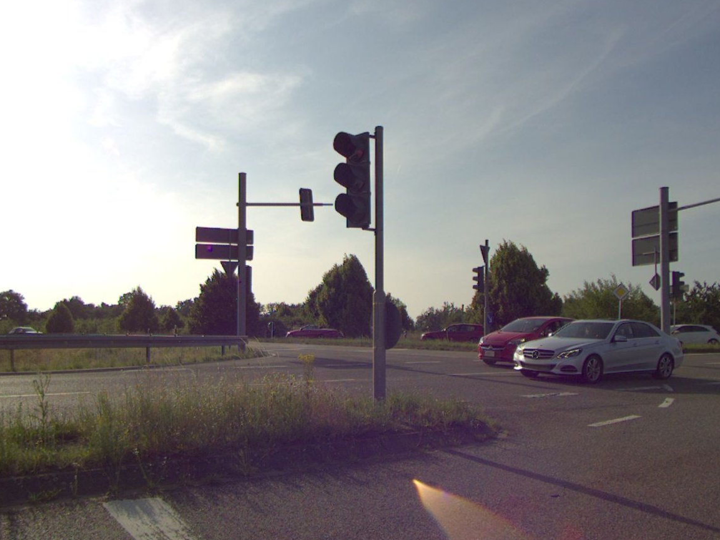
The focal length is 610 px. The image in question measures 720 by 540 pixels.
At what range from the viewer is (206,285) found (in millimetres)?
63216

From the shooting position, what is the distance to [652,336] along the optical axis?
54.5 ft

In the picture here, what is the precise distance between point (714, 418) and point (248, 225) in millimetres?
19716

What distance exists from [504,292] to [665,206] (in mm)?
17375

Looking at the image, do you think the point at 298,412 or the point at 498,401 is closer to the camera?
the point at 298,412

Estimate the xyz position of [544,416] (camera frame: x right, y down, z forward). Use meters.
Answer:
(2.54, 1.99, 8.98)

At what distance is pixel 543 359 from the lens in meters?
15.7

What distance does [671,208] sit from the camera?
102ft

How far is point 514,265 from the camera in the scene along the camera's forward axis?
48748mm

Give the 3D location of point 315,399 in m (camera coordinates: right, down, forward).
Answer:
(-0.54, 1.46, 7.11)

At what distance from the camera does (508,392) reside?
37.9 ft

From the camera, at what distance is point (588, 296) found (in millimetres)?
64483

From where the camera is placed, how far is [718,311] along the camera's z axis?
72382mm

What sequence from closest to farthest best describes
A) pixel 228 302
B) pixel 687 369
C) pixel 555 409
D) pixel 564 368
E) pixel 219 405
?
pixel 219 405 → pixel 555 409 → pixel 564 368 → pixel 687 369 → pixel 228 302

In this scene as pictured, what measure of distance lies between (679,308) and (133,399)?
77.4 meters

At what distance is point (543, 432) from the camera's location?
7.91 metres

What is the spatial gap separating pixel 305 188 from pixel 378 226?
20064mm

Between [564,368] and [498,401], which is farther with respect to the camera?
[564,368]

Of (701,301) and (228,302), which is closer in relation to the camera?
(228,302)

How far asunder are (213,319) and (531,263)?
103ft

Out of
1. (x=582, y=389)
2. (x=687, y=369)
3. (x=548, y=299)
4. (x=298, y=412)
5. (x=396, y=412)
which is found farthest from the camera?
(x=548, y=299)

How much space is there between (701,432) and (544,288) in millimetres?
40995

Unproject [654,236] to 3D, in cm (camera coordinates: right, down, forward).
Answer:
(1360, -145, 3133)
